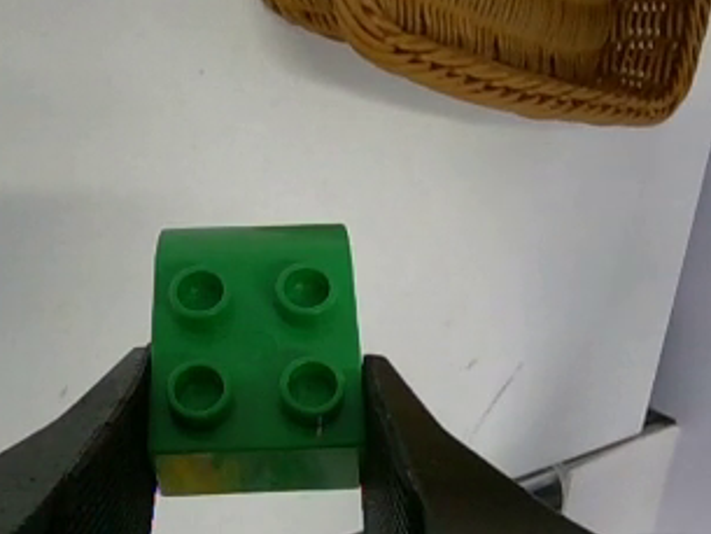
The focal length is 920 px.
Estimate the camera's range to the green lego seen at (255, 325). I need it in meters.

0.141 m.

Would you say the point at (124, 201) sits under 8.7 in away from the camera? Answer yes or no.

No.

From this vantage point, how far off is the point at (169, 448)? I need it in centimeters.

13.0 cm.

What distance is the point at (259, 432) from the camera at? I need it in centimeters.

13.3 cm.

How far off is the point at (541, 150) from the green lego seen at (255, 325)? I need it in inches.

17.0 in.

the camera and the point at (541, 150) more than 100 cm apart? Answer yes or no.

No.

